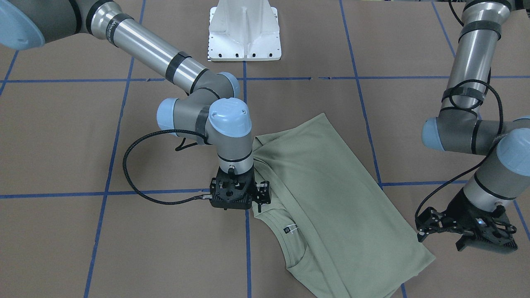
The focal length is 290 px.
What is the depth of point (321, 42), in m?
1.09
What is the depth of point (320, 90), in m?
1.00
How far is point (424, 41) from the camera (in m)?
1.12
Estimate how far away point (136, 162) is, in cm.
85.2
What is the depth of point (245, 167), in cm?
60.0
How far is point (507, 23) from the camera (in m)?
1.19
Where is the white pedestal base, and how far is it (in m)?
(239, 30), 0.984 m
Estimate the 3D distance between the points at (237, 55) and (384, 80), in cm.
53.1
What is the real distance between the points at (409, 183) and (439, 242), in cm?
18.0
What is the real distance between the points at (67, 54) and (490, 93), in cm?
150.8
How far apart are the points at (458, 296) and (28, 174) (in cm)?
122.8
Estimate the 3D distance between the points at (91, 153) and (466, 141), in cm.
97.6
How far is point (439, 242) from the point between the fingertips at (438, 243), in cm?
14.2
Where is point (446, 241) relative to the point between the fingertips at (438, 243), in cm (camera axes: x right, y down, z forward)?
9.1, 3.4, 11.7
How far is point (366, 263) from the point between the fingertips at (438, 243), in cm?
17.9
